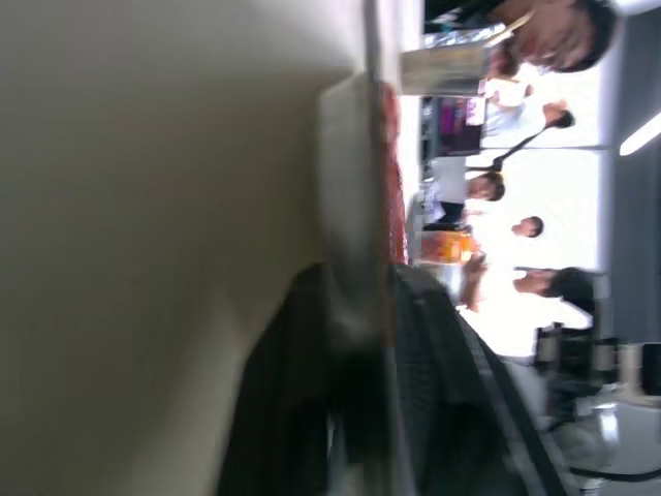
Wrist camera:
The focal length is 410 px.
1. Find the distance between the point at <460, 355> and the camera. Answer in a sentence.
The distance from the camera to the point at <460, 355> comes out to 6.4 centimetres.
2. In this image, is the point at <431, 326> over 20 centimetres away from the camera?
nope
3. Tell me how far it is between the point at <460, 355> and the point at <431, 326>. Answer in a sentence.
Measured point to point, the point at <460, 355> and the point at <431, 326> are 0.7 centimetres apart.
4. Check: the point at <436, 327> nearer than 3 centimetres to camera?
nope
